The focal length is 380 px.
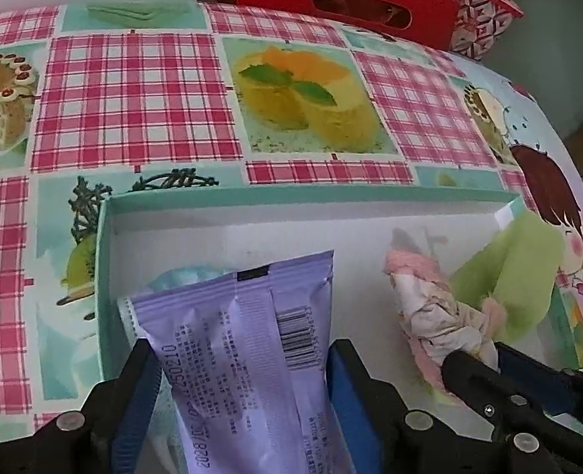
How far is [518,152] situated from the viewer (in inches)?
13.48

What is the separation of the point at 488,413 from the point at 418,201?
0.454 ft

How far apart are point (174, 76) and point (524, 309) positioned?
268 millimetres

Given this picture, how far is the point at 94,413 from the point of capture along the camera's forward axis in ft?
0.234

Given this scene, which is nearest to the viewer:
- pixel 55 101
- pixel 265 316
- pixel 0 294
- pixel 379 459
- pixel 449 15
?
pixel 379 459

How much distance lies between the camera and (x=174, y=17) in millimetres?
250

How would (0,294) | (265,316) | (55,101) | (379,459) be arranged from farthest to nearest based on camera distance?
1. (55,101)
2. (0,294)
3. (265,316)
4. (379,459)

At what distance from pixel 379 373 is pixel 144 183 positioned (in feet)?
0.505

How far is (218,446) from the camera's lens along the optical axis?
0.320 feet

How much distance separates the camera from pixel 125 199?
147 millimetres

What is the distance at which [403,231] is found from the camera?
0.228 metres

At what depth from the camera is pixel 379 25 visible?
422 millimetres

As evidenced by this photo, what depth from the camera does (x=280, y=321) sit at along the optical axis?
0.357 feet

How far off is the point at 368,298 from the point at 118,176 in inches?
5.72

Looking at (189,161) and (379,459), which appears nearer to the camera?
(379,459)

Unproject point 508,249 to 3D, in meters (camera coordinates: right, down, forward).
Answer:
(0.145, 0.007, 0.226)

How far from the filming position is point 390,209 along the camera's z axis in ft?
0.735

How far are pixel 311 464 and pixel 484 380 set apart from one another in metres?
0.076

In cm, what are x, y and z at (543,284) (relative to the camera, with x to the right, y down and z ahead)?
(17.7, 3.0, 22.4)

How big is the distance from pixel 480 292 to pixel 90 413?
8.81 inches

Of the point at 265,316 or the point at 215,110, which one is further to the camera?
the point at 215,110

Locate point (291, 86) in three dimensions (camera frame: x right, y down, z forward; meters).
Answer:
(0.002, -0.106, 0.255)

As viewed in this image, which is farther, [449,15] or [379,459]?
[449,15]
